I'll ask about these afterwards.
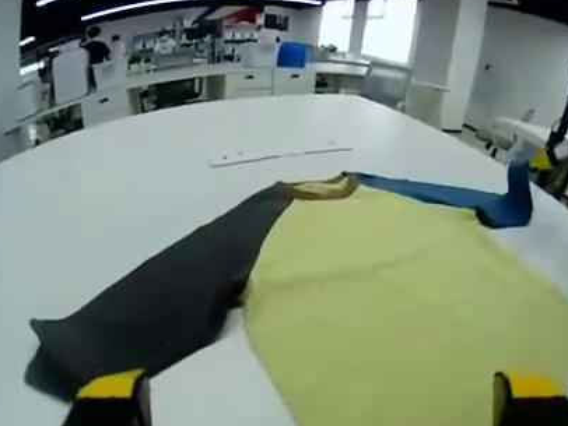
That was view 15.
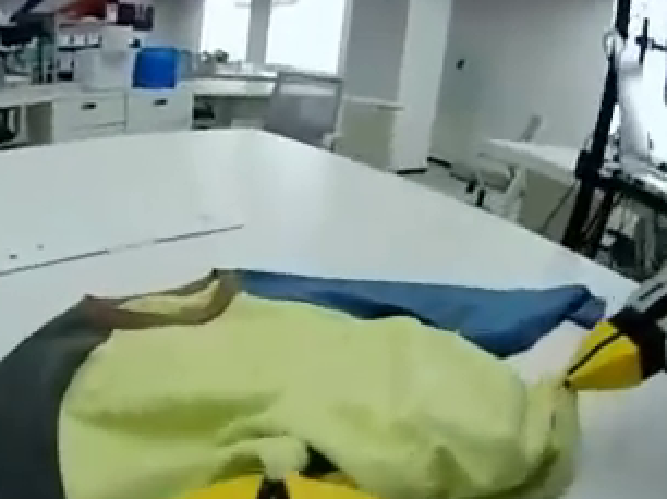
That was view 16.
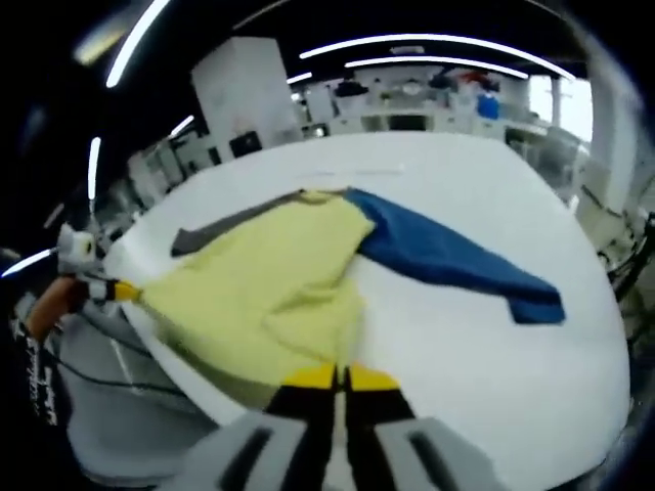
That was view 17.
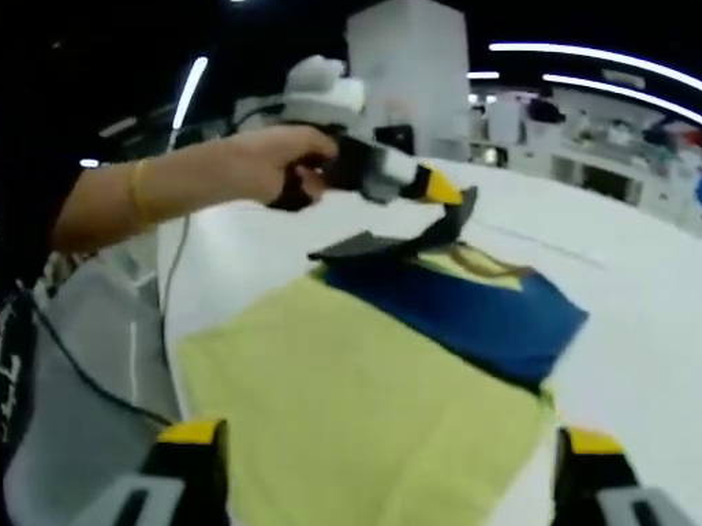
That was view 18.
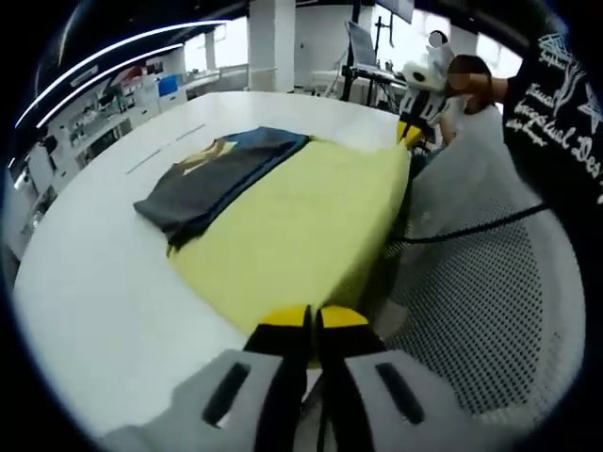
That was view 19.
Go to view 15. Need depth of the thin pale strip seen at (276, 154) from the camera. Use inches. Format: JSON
{"estimate_in": 22.4}

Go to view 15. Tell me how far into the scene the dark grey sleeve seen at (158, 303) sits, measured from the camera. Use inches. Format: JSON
{"estimate_in": 10.0}

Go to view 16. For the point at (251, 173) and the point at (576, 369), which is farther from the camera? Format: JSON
{"estimate": "point at (251, 173)"}

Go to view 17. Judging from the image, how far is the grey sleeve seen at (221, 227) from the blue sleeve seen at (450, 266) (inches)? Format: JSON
{"estimate_in": 19.1}

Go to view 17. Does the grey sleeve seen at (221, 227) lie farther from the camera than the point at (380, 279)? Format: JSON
{"estimate": true}

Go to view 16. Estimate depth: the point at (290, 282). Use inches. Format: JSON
{"estimate_in": 16.6}

